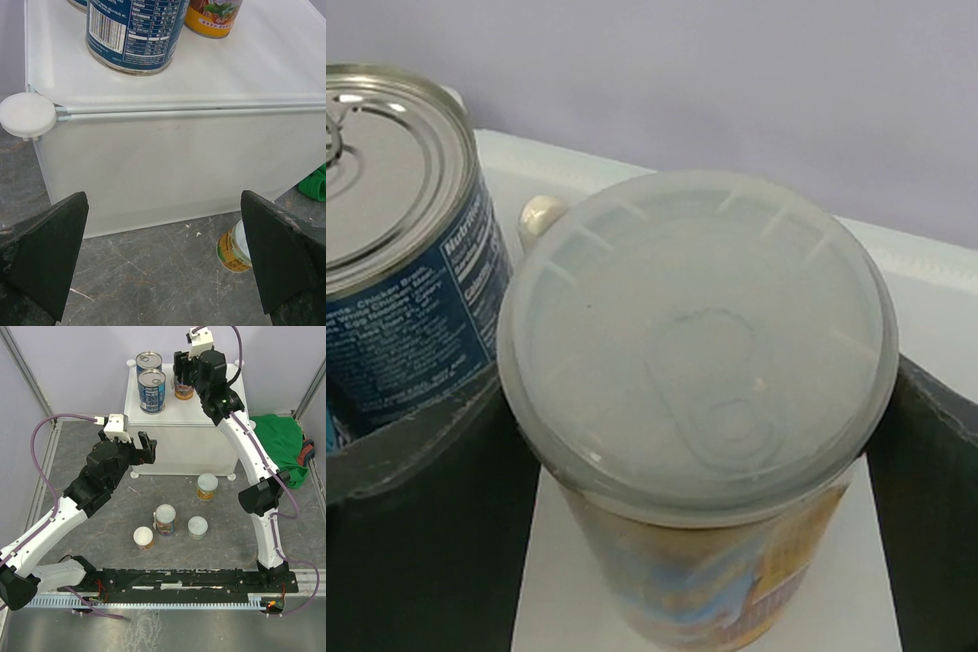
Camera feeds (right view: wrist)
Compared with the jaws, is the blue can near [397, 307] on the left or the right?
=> Left.
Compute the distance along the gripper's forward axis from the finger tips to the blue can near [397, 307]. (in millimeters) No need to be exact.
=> Approx. 22 millimeters.
